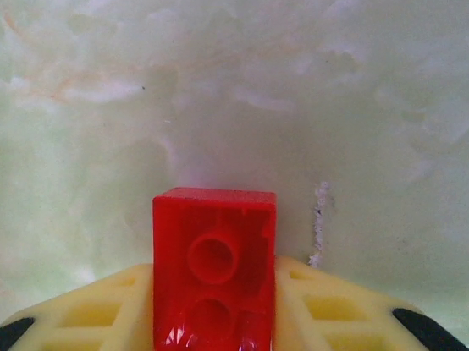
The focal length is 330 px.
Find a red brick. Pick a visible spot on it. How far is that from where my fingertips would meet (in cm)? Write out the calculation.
Where the fingertips would meet: at (211, 277), depth ≈ 9.3 cm
Red brick: at (214, 241), depth ≈ 8.3 cm
Forward = object depth − fingertip depth = 8.3 − 9.3 = -1.0 cm
Right of the fingertips ≈ 0.1 cm
Down from the fingertips ≈ -1.3 cm
Straight-line distance = √(forward² + right² + down²) = √((-1.0)² + 0.1² + (-1.3)²) = 1.6 cm
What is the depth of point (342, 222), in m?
0.098
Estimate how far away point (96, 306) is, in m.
0.071
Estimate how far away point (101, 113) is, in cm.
11.8
